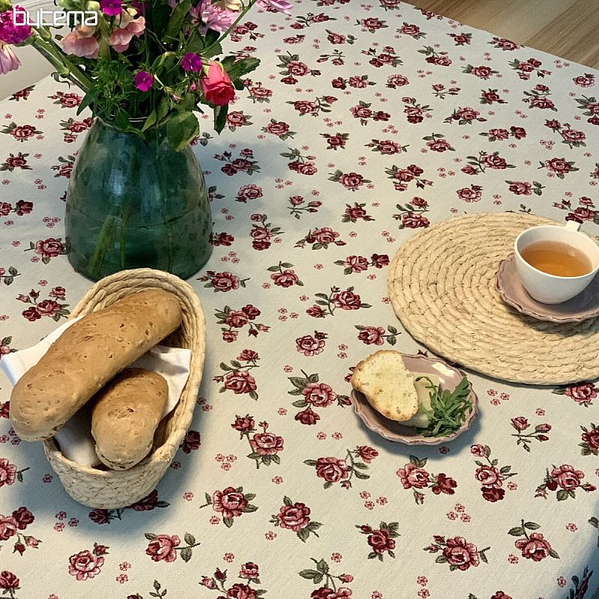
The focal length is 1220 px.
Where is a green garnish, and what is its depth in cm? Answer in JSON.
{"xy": [446, 409], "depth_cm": 144.6}
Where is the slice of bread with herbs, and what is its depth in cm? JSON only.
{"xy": [387, 385], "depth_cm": 144.5}
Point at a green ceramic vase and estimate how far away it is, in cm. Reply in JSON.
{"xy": [135, 204], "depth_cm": 153.7}
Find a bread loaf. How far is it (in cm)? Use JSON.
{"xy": [90, 359], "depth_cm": 133.2}
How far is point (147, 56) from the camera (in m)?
1.391
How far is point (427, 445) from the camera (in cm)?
145.9
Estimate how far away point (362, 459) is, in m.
1.451
